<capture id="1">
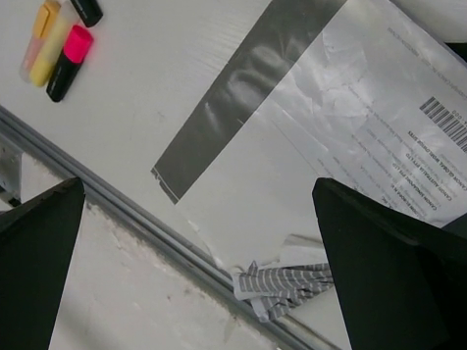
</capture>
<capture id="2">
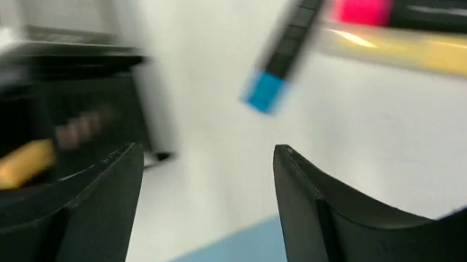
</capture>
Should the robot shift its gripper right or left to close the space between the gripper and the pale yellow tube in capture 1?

left

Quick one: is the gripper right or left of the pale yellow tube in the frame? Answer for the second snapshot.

left

